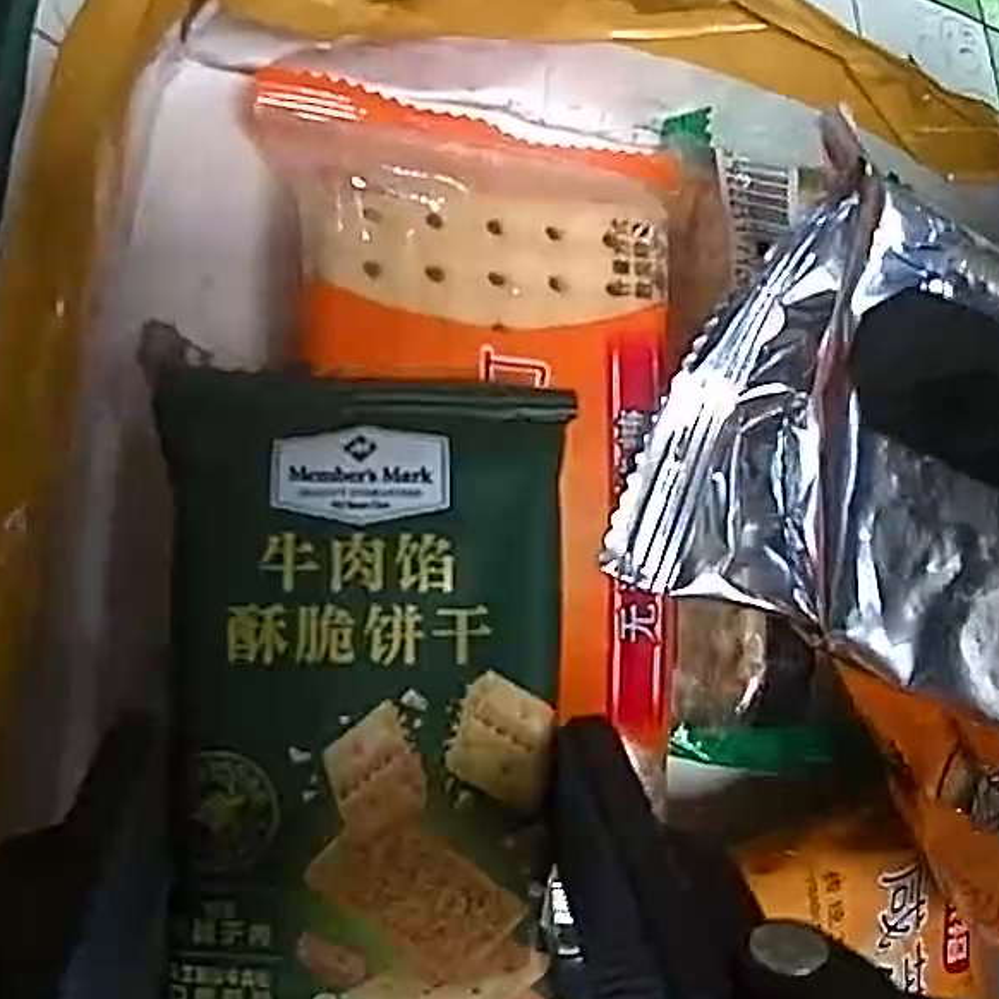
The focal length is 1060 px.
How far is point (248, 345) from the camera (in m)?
0.15
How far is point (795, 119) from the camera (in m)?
0.16
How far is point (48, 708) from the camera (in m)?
0.14
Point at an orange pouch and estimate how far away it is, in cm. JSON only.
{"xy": [455, 248], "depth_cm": 14.4}
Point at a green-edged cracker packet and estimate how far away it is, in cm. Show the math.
Pixel: (361, 960)
Edge pixels: (175, 746), (548, 750)
Apparent size = sqrt((548 - 175)^2 + (750 - 746)^2) = 373 px
Physical size: about 4.2 cm
Distance = focal length * physical size / apparent size = 1060 * 4.2 / 373 = 11.9 cm
